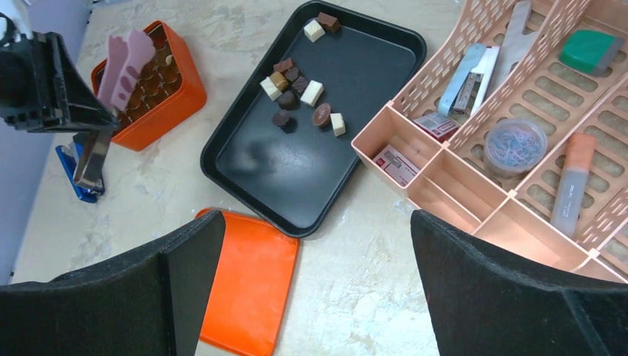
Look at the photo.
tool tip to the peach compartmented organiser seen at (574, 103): 0.409 metres
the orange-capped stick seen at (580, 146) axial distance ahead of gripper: 0.173 metres
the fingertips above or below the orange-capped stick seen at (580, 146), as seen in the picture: below
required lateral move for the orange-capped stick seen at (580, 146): right
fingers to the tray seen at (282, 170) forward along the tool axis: 0.243 metres
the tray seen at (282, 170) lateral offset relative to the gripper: left by 0.056 metres
